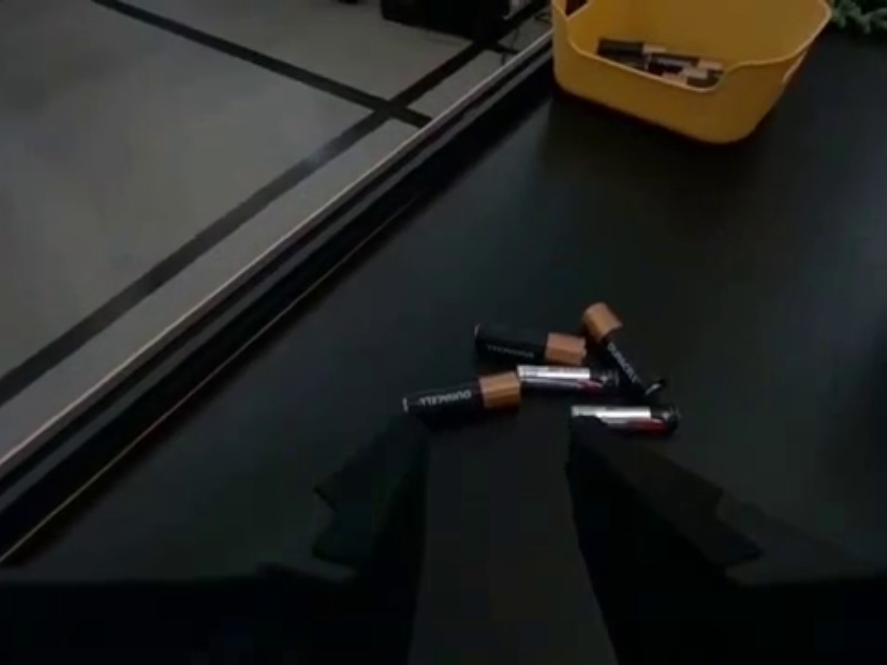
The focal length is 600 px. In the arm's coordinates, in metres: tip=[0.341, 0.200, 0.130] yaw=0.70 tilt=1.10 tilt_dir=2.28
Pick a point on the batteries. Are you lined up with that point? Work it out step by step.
Batteries: at (551, 377)
Going straight down, the gripper lands at: (472, 648)
Gap right in the image ≈ 0.038 m
Gap up in the image ≈ 0.104 m
Image right, in the arm's axes = (cos(yaw), sin(yaw)) = (cos(0.70), sin(0.70)) = (0.765, 0.644)
Image up, in the arm's axes = (-sin(yaw), cos(yaw)) = (-0.644, 0.765)
Move = gap right · image right + gap up · image up = 0.038 · (0.765, 0.644) + 0.104 · (-0.644, 0.765) = (-0.038, 0.104) m
Goal = tip + move = (0.341, 0.200) + (-0.038, 0.104) = (0.303, 0.304) m
Length of the move = √((-0.038)² + 0.104²) = 0.111 m
Lined up (within 0.02 m)? 0.111 ≥ 0.02, so no
